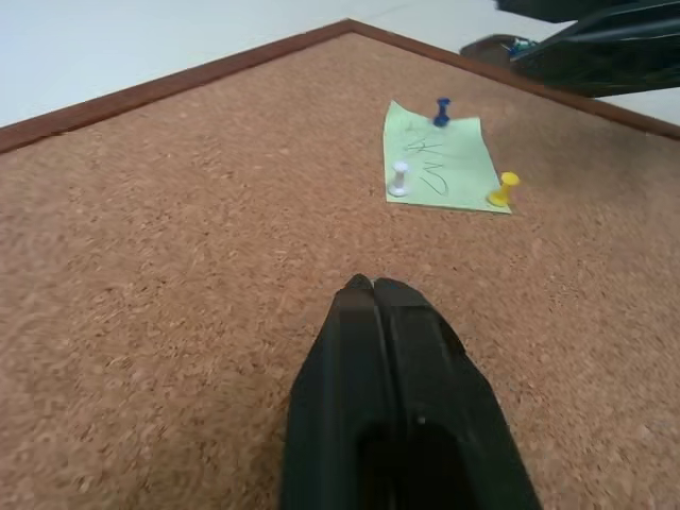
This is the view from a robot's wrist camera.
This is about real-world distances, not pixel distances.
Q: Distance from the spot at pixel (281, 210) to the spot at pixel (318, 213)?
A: 14 millimeters.
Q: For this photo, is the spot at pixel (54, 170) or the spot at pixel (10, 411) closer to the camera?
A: The spot at pixel (10, 411).
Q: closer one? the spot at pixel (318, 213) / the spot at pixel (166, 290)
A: The spot at pixel (166, 290).
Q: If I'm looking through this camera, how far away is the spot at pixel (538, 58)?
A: 162 millimeters.
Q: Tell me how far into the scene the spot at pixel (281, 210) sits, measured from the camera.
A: 155 millimeters.
